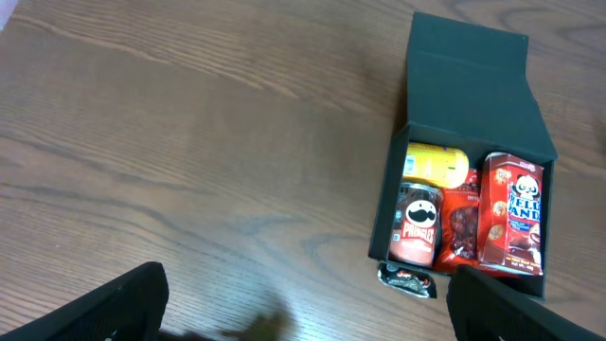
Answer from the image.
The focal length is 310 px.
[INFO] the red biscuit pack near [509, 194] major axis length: 5.8 inches.
